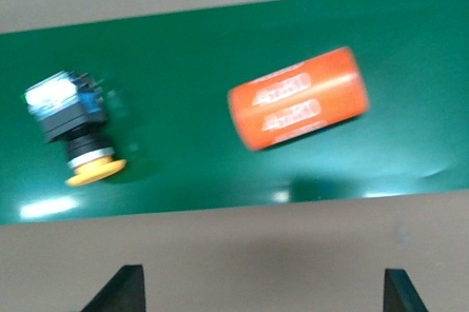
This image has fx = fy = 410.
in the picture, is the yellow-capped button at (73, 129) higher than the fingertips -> Yes.
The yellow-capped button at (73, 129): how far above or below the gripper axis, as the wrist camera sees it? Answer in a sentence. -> From the hand camera's perspective, the yellow-capped button at (73, 129) is offset from the gripper centerline by 1.9 in up.
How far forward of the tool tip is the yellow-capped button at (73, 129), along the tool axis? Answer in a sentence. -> The remaining forward travel before the fingers are even with the yellow-capped button at (73, 129) is 4.7 in.
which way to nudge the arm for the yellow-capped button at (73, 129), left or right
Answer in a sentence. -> To bring the tool in line with the yellow-capped button at (73, 129), nudge it left.
